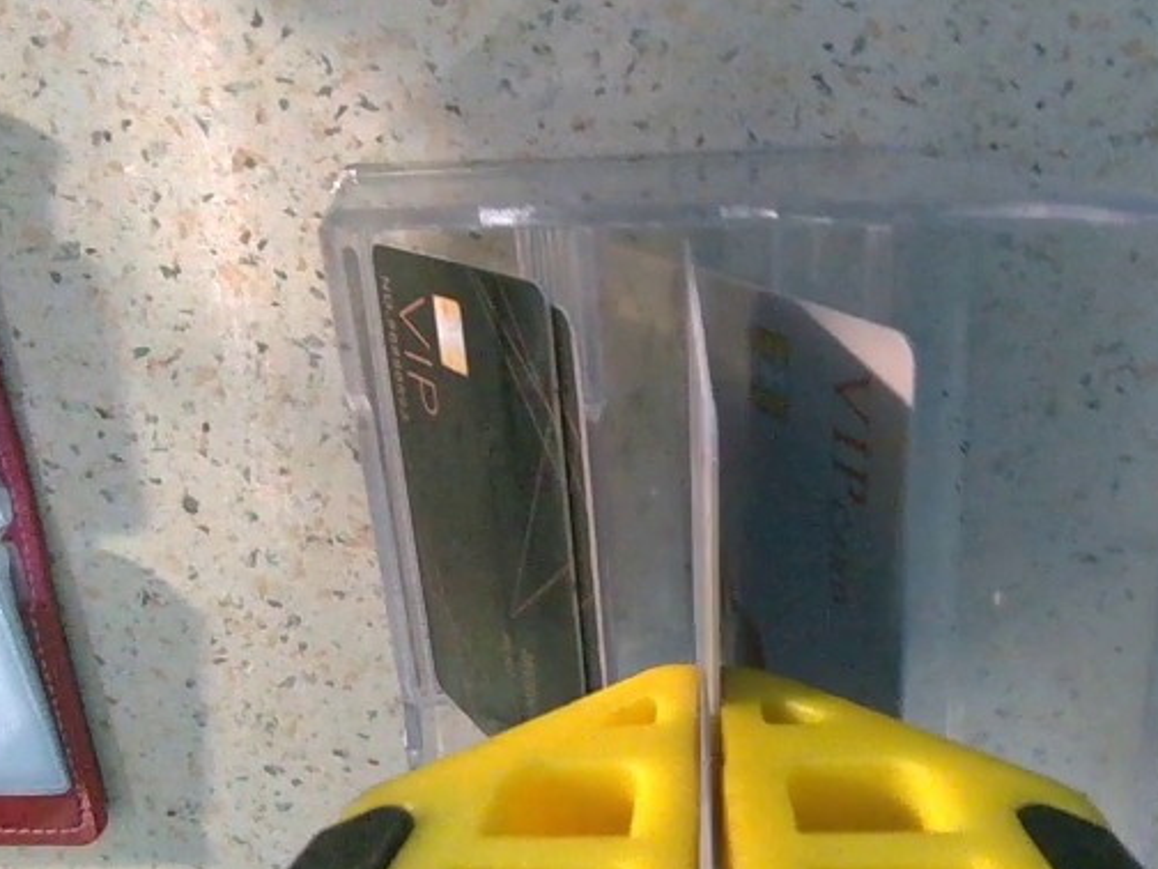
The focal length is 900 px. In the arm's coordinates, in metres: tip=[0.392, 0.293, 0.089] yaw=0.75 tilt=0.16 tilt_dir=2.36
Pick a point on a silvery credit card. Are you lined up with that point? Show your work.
Silvery credit card: at (800, 493)
Spot straight below the gripper: (708, 443)
Gap right in the image: about 0.011 m
Gap up in the image: about 0.019 m, after correcting for the viewing angle (in raw pixels, the point is below the landing spot)
Image right, in the arm's axes = (cos(yaw), sin(yaw)) = (cos(0.75), sin(0.75)) = (0.732, 0.682)
Image up, in the arm's axes = (-sin(yaw), cos(yaw)) = (-0.682, 0.732)
Move = gap right * image right + gap up * image up = 0.011 * (0.732, 0.682) + 0.019 * (-0.682, 0.732) = (-0.005, 0.021) m
New position = tip + move = (0.392, 0.293) + (-0.005, 0.021) = (0.387, 0.314) m
Distance to move = sqrt((-0.005)^2 + 0.021^2) = 0.022 m
Lined up (within 0.02 m)? 0.022 >= 0.02, so no
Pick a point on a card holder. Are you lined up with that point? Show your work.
Card holder: at (31, 780)
Spot straight below the gripper: (708, 443)
Gap right in the image: about -0.140 m
Gap up in the image: about -0.071 m
Image right, in the arm's axes = (cos(yaw), sin(yaw)) = (cos(0.75), sin(0.75)) = (0.732, 0.682)
Image up, in the arm's axes = (-sin(yaw), cos(yaw)) = (-0.682, 0.732)
Move = gap right * image right + gap up * image up = -0.140 * (0.732, 0.682) + (-0.071) * (-0.682, 0.732) = (-0.054, -0.147) m
New position = tip + move = (0.392, 0.293) + (-0.054, -0.147) = (0.338, 0.146) m
Distance to move = sqrt((-0.054)^2 + (-0.147)^2) = 0.157 m
Lined up (within 0.02 m)? 0.157 >= 0.02, so no
